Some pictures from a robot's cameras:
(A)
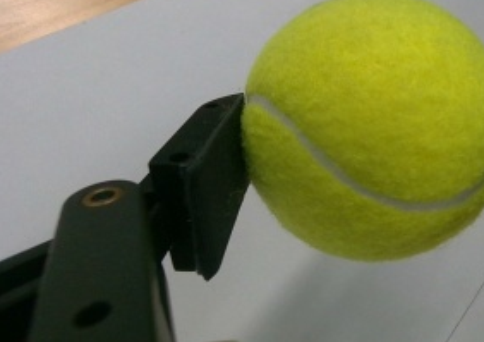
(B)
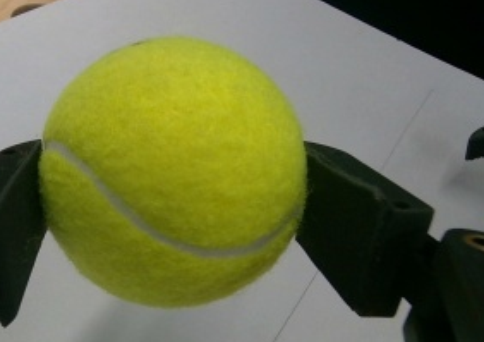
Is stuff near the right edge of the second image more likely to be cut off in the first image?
yes

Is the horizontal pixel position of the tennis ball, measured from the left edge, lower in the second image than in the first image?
yes

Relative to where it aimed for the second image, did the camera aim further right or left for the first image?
left

